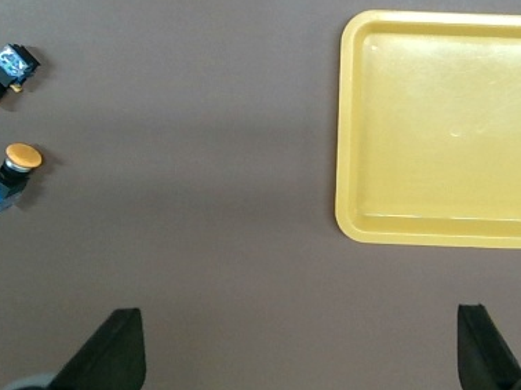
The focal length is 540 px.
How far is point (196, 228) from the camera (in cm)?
64.7
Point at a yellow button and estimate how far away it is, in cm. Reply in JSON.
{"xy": [22, 155], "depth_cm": 60.7}
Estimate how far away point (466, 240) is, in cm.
61.5
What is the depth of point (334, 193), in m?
0.638
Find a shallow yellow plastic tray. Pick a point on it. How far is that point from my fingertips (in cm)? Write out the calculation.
Where the fingertips would meet: pixel (301, 316), depth ≈ 16.4 cm
Shallow yellow plastic tray: pixel (488, 126), depth ≈ 62.4 cm
Forward = object depth - fingertip depth = 62.4 - 16.4 = 46.0 cm
Right of the fingertips ≈ 18.8 cm
Down from the fingertips ≈ -5.5 cm
Straight-line distance = √(forward² + right² + down²) = √(46.0² + 18.8² + (-5.5)²) = 50.0 cm
